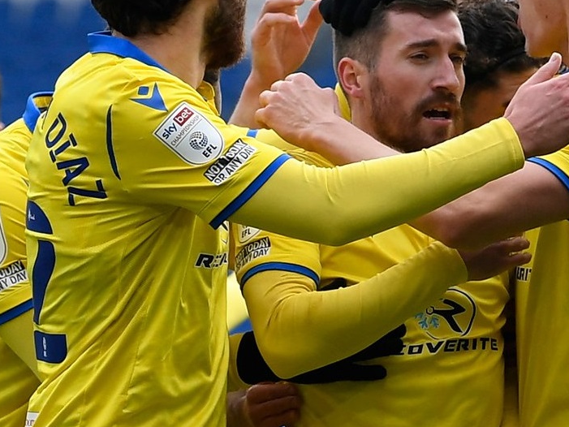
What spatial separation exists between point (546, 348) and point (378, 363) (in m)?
0.37

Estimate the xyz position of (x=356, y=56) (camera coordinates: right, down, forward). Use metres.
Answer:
(0.16, -0.35, 9.53)

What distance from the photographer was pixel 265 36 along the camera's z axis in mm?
9991

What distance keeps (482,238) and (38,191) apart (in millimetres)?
916

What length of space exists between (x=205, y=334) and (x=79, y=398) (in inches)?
13.7

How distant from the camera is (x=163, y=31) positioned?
877 centimetres

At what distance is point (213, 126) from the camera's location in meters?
8.41

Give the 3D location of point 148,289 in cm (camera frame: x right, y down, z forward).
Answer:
(-27, 15, 858)

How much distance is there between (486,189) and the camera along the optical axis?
858cm

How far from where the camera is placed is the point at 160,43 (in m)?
8.77

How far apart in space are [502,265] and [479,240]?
0.73 feet

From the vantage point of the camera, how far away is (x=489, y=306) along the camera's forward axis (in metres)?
9.36

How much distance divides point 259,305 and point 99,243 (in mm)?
587

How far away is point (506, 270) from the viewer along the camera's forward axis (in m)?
8.87

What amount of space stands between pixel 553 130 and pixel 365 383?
960 mm

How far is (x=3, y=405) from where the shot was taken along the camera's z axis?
980 cm

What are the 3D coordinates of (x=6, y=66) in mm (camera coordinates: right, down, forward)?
(-2962, -1567, 45549)

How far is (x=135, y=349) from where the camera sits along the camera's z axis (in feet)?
28.0
